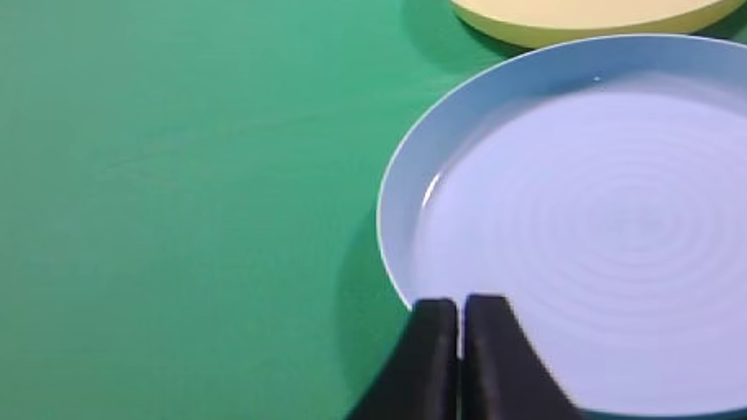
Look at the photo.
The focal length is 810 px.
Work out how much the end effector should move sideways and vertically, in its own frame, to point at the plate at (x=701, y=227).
3.7 inches to the right, then 2.7 inches down.
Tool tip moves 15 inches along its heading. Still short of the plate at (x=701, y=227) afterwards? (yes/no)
No.
